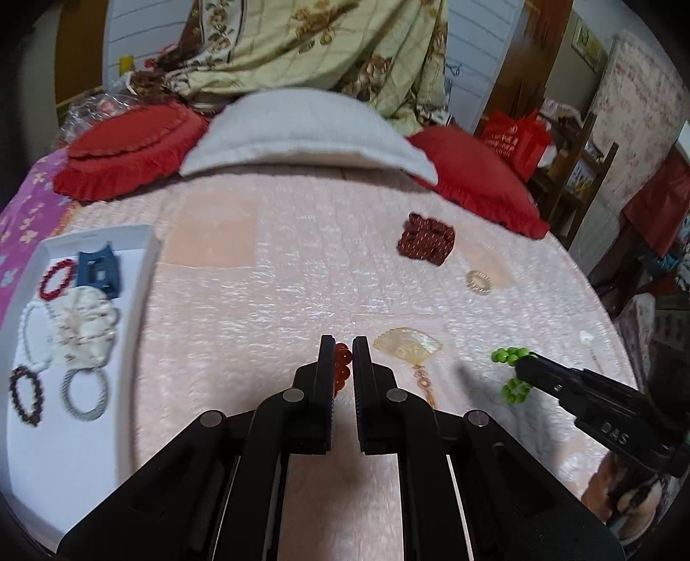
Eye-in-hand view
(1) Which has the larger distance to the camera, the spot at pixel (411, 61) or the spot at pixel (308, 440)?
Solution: the spot at pixel (411, 61)
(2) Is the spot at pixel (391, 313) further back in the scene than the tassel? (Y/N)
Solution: Y
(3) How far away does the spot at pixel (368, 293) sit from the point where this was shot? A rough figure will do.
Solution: approx. 28 cm
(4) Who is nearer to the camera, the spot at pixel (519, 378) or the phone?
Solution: not in this picture
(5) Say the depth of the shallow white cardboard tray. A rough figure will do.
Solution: approx. 22 cm
